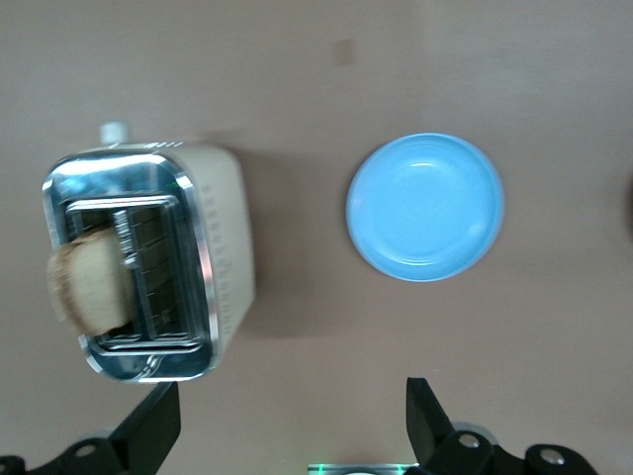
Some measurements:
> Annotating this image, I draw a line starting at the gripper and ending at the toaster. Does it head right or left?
left
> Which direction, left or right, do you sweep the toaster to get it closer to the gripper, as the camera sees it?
right
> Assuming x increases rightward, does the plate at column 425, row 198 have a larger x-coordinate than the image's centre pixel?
yes
